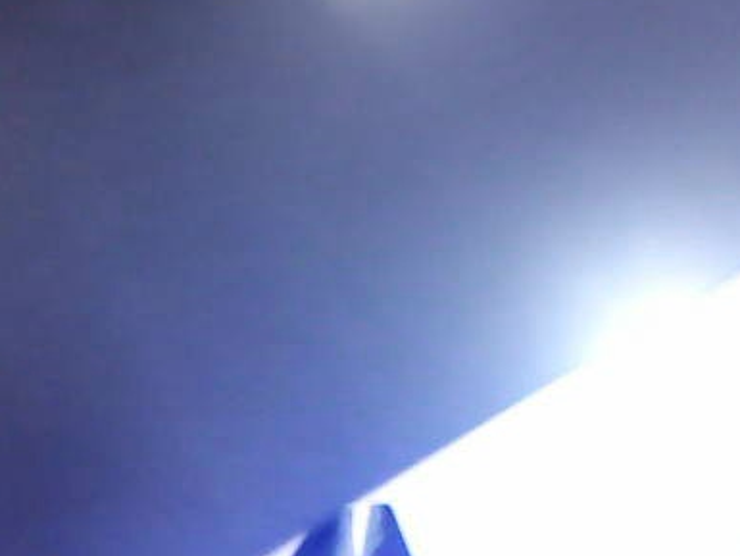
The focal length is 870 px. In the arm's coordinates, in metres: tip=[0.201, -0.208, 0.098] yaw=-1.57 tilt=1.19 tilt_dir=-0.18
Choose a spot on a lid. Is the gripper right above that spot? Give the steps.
Lid: pixel (295, 122)
Spot straight below the gripper: (359, 511)
Gap right in the picture ≈ -0.014 m
Gap up in the picture ≈ 0.046 m
Picture right, in the arm's axes = (cos(yaw), sin(yaw)) = (cos(-1.57), sin(-1.57)) = (0.001, -1.000)
Picture up, in the arm's axes = (-sin(yaw), cos(yaw)) = (1.000, 0.001)
Move = gap right × picture right + gap up × picture up = -0.014 × (0.001, -1.000) + 0.046 × (1.000, 0.001) = (0.046, 0.014) m
New position = tip + move = (0.201, -0.208) + (0.046, 0.014) = (0.247, -0.194) m
Distance to move = √(0.046² + 0.014²) = 0.048 m
Lined up (within 0.02 m)? 0.048 ≥ 0.02, so no
